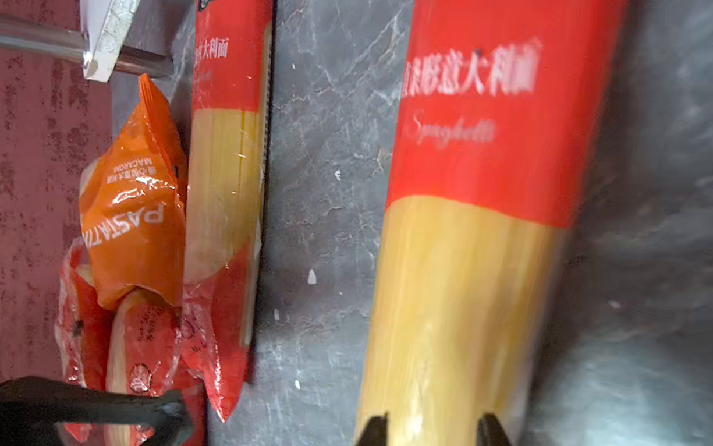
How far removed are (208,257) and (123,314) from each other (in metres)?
0.139

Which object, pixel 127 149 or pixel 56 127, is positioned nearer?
pixel 127 149

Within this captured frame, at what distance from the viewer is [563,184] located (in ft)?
0.319

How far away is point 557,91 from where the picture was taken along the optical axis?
0.093m

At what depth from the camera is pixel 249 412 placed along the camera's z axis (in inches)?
11.92

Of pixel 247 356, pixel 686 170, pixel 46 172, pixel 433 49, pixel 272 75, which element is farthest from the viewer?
pixel 46 172

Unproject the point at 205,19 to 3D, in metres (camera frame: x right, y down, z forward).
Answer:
(-0.097, -0.127, 0.283)

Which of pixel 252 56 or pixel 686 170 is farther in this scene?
pixel 252 56

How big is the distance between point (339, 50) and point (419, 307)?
15.0 centimetres

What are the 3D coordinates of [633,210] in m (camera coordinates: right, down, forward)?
(0.082, -0.003, 0.103)

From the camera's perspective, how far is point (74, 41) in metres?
0.385

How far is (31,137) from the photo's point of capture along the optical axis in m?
0.651

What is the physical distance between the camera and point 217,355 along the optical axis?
0.916ft

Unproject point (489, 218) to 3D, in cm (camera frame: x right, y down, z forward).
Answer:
(3.7, -0.1, 10.5)

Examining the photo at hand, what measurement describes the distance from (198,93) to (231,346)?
16.3 centimetres

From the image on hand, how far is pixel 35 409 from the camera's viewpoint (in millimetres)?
187

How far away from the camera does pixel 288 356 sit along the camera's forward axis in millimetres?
261

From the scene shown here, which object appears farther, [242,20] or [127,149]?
[127,149]

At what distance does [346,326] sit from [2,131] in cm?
65.5

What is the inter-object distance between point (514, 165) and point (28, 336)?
2.419ft

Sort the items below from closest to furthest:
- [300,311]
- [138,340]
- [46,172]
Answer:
[300,311], [138,340], [46,172]

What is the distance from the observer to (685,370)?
0.094 m

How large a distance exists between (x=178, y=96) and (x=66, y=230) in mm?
371
